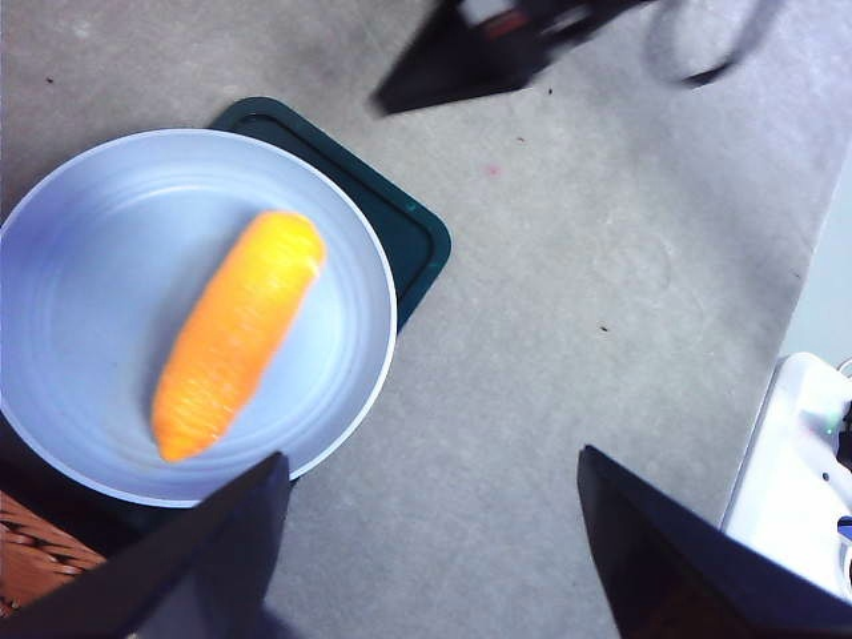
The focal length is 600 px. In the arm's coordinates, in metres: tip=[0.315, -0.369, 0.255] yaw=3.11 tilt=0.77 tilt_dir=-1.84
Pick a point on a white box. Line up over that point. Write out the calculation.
White box: pixel (799, 454)
Where the gripper would land: (343, 529)
Error right in the image ≈ 0.317 m
Error up in the image ≈ 0.054 m
Image right, in the arm's axes = (cos(yaw), sin(yaw)) = (cos(3.11), sin(3.11)) = (-1.000, 0.032)
Image up, in the arm's axes = (-sin(yaw), cos(yaw)) = (-0.032, -1.000)
Move = error right × image right + error up × image up = 0.317 × (-1.000, 0.032) + 0.054 × (-0.032, -1.000) = (-0.319, -0.044) m
Target = tip + move = (0.315, -0.369) + (-0.319, -0.044) = (-0.004, -0.413) m
Distance to move = √((-0.319)² + (-0.044)²) = 0.322 m
Already lined up (within 0.02 m)? 0.322 ≥ 0.02, so no
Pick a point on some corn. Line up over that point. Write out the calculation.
Corn: pixel (241, 334)
Where the gripper would land: (343, 529)
Error right in the image ≈ -0.061 m
Error up in the image ≈ 0.090 m
Image right, in the arm's axes = (cos(yaw), sin(yaw)) = (cos(3.11), sin(3.11)) = (-1.000, 0.032)
Image up, in the arm's axes = (-sin(yaw), cos(yaw)) = (-0.032, -1.000)
Move = error right × image right + error up × image up = -0.061 × (-1.000, 0.032) + 0.090 × (-0.032, -1.000) = (0.058, -0.092) m
Target = tip + move = (0.315, -0.369) + (0.058, -0.092) = (0.373, -0.461) m
Distance to move = √(0.058² + (-0.092)²) = 0.109 m
Already lined up (within 0.02 m)? 0.109 ≥ 0.02, so no
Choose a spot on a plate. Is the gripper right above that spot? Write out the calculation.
Plate: pixel (93, 240)
Where the gripper would land: (343, 529)
Error right in the image ≈ -0.146 m
Error up in the image ≈ 0.145 m
Image right, in the arm's axes = (cos(yaw), sin(yaw)) = (cos(3.11), sin(3.11)) = (-1.000, 0.032)
Image up, in the arm's axes = (-sin(yaw), cos(yaw)) = (-0.032, -1.000)
Move = error right × image right + error up × image up = -0.146 × (-1.000, 0.032) + 0.145 × (-0.032, -1.000) = (0.141, -0.150) m
Target = tip + move = (0.315, -0.369) + (0.141, -0.150) = (0.456, -0.519) m
Distance to move = √(0.141² + (-0.150)²) = 0.206 m
Lined up (within 0.02 m)? 0.206 ≥ 0.02, so no
